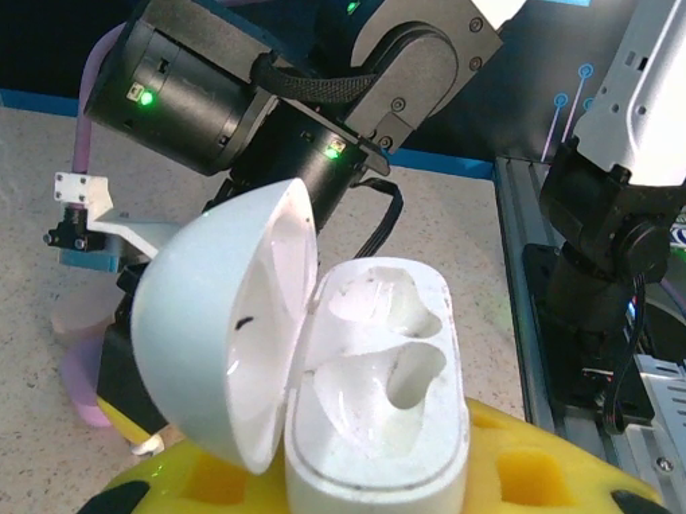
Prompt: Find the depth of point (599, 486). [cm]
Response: 6.1

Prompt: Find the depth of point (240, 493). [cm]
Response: 7.0

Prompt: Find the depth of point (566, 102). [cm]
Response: 63.0

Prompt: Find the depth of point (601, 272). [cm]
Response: 36.6

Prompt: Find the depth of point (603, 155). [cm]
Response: 32.2

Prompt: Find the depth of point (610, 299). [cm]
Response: 37.6

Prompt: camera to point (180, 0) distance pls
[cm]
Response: 19.7

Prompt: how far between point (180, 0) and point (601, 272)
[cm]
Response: 31.8

